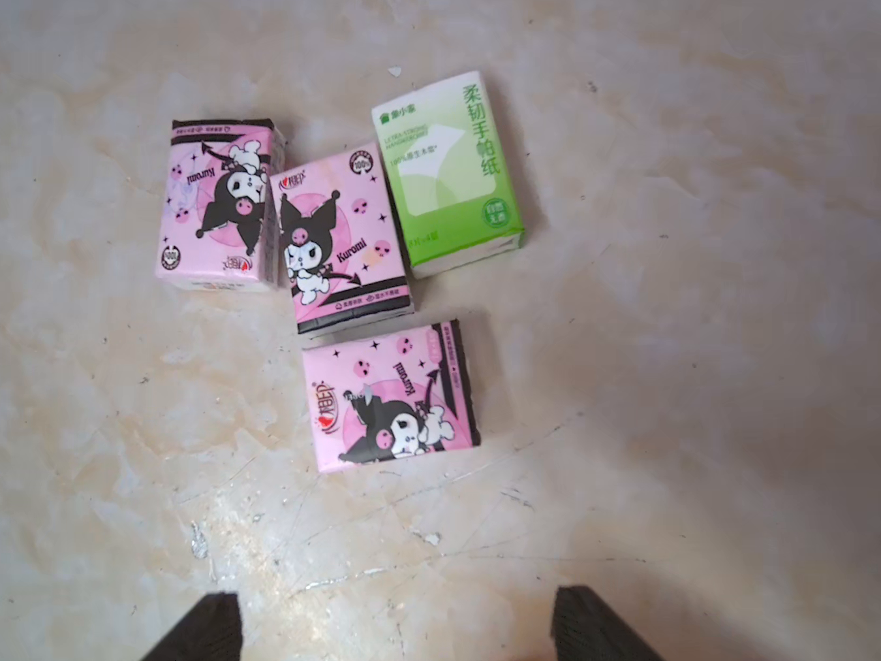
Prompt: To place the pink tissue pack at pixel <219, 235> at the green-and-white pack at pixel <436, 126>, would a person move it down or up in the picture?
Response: up

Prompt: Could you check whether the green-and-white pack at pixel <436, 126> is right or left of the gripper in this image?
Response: right

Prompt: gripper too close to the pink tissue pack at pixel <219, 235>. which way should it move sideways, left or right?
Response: right

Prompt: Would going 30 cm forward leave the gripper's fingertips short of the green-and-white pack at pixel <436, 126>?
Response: no

